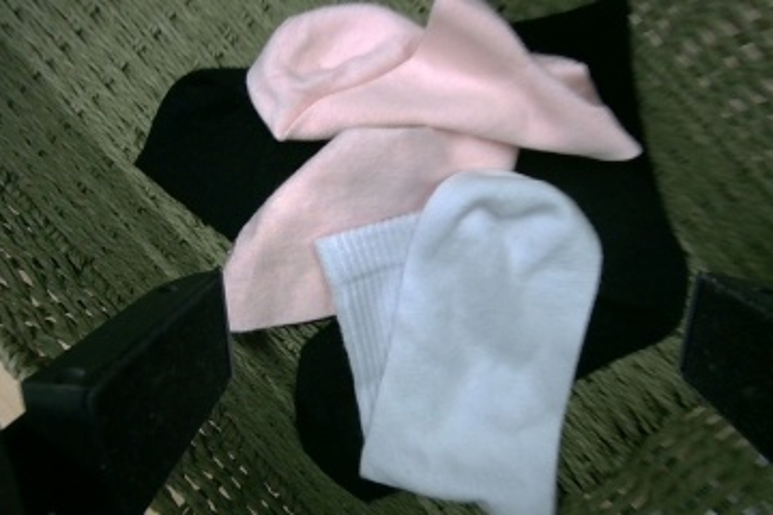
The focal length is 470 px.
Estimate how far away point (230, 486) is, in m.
0.192
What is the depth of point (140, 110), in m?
0.217
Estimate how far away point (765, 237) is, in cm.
19.9
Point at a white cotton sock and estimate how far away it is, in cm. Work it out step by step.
Pixel: (462, 320)
Edge pixels: (338, 311), (576, 356)
Apparent span = sqrt((576 - 338)^2 + (356 - 311)^2) = 242 px
True span ≈ 10.0 cm
Distance from the camera = focal length * true span / apparent span = 470 * 10.0 / 242 = 19.4 cm
